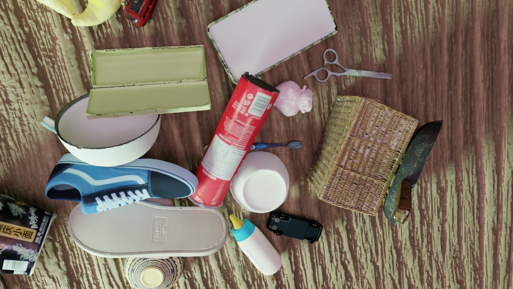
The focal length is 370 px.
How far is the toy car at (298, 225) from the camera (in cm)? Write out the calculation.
Edge pixels: (267, 220), (321, 233)
Physical size across the view ≈ 10.9 cm
Apparent size = √((321 − 267)² + (233 − 220)²) = 56 px
Depth = focal length × physical size ÷ apparent size = 370 × 10.9 ÷ 56 = 72.0 cm
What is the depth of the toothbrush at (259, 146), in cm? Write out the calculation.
Edge pixels: (204, 146), (303, 145)
Physical size across the view ≈ 18.3 cm
Apparent size = √((303 − 204)² + (146 − 145)²) = 99 px
Depth = focal length × physical size ÷ apparent size = 370 × 18.3 ÷ 99 = 68.4 cm
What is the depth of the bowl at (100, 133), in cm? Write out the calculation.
Edge pixels: (55, 118), (151, 146)
Physical size across the view ≈ 15.9 cm
Apparent size = √((151 − 55)² + (146 − 118)²) = 100 px
Depth = focal length × physical size ÷ apparent size = 370 × 15.9 ÷ 100 = 58.8 cm
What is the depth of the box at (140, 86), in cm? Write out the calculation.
Edge pixels: (91, 84), (206, 77)
Physical size across the view ≈ 18.6 cm
Apparent size = √((206 − 91)² + (84 − 77)²) = 115 px
Depth = focal length × physical size ÷ apparent size = 370 × 18.6 ÷ 115 = 59.8 cm
